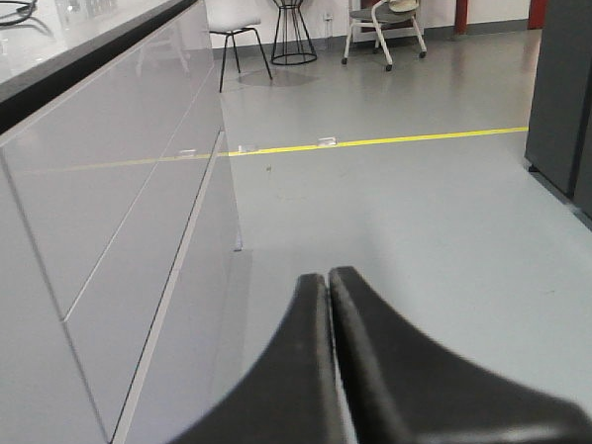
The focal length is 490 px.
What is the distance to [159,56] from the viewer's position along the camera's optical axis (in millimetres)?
870

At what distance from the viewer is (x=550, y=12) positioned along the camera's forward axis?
1.823m

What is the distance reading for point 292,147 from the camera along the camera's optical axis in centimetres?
270.9

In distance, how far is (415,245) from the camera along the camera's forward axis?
1.796 meters

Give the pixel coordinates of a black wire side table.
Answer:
(292,21)

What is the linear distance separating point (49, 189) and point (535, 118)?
6.793ft

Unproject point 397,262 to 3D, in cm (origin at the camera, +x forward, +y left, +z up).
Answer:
(171.2, -35.1, -14.0)

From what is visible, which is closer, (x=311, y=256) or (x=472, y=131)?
(x=311, y=256)

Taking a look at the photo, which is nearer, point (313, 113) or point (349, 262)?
point (349, 262)

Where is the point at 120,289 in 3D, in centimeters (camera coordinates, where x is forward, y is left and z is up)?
(65.5, 23.3, -8.9)

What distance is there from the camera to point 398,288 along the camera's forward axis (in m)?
1.592

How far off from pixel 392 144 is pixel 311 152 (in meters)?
0.440

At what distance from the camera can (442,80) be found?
357.1cm

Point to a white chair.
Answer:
(231, 21)

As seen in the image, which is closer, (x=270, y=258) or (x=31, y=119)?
(x=31, y=119)

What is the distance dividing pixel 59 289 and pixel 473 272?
1.404 metres

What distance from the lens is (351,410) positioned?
9.2cm

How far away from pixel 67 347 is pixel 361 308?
0.492 meters

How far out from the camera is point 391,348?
0.078 meters
